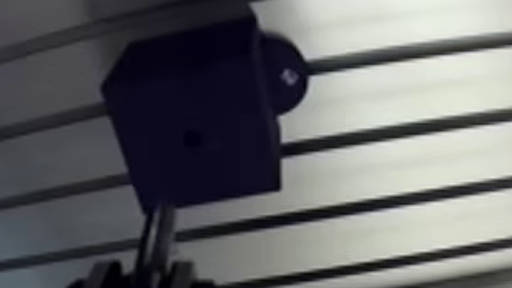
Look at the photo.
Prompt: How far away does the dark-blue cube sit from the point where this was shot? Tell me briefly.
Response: The estimated depth of the dark-blue cube from the camera is 29.6 cm.

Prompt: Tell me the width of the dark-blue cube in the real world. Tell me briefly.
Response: The dark-blue cube has a width of 7.5 cm.

